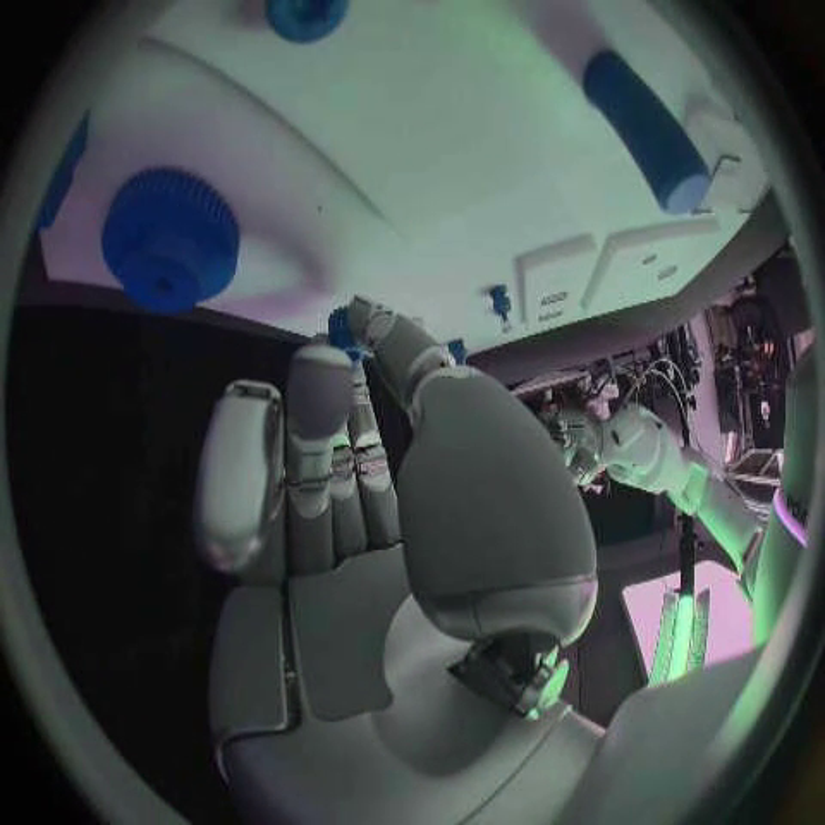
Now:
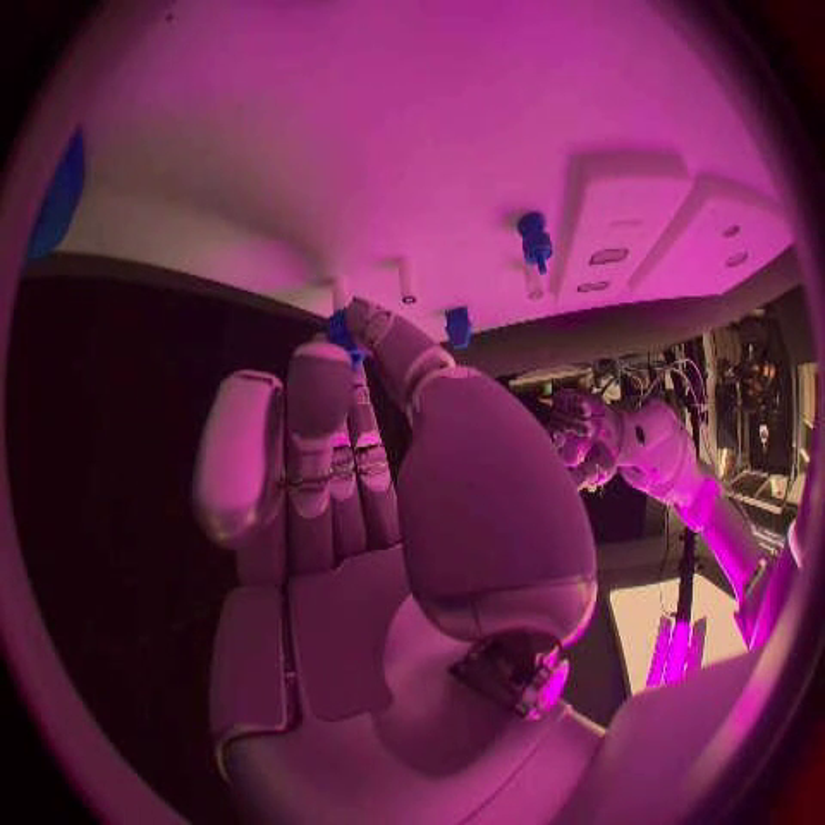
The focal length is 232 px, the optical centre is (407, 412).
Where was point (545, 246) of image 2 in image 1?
[505, 305]
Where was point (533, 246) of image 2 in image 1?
[498, 307]
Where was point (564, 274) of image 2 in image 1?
[525, 314]
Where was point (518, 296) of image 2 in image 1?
[496, 332]
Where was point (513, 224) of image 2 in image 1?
[485, 292]
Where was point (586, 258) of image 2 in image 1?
[538, 303]
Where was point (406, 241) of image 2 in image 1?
[422, 310]
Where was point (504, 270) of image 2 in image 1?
[484, 316]
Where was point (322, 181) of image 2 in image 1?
[380, 288]
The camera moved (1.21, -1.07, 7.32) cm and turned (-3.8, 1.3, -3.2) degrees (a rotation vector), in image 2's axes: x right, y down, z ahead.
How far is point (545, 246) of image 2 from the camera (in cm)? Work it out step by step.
Same point in image 1: (505, 305)
Lens distortion: too large to triangulate
Depth by eye ≈ 8.3 cm
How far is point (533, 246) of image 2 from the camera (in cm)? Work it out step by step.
Same point in image 1: (498, 307)
Lens distortion: too large to triangulate
Depth by eye ≈ 8.5 cm
